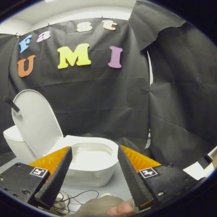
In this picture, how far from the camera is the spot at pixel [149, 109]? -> ~102.9 centimetres.
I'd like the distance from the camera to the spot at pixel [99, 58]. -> ~96.5 centimetres.
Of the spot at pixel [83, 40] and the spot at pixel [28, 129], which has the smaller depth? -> The spot at pixel [28, 129].
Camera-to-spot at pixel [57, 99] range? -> ~104.2 centimetres.
